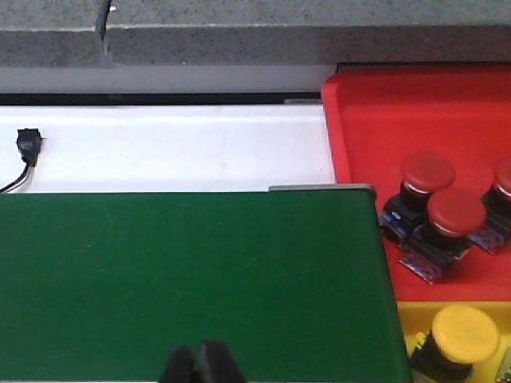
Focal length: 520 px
Input: Say right or left: which way should the red plastic tray at <471, 114> move to be centred horizontally in this photo?
Output: left
Input: Move the round red-capped push button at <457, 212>, not the camera: which way, horizontally, gets it centred in the image?
Output: left
Input: Would you say the round red-capped push button is wider than 10 mm? Yes or no?
Output: yes
Input: If someone slid the red plastic tray at <471, 114> over to the round red-capped push button, would it travel up or down in the frame?
Output: down
